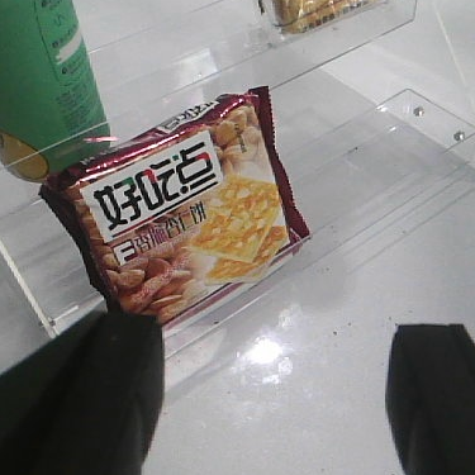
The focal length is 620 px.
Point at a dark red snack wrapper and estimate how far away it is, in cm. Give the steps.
Location: (179, 217)
Endpoints: (85, 263), (282, 167)
Span in pixels = sqrt((282 - 85)^2 + (263 - 167)^2) = 219 px
Physical span: about 13.4 cm
Depth = focal length * physical span / span in pixels = 620 * 13.4 / 219 = 37.9 cm
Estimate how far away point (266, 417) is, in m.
0.366
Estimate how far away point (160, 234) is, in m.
0.354
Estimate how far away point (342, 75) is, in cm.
60.7
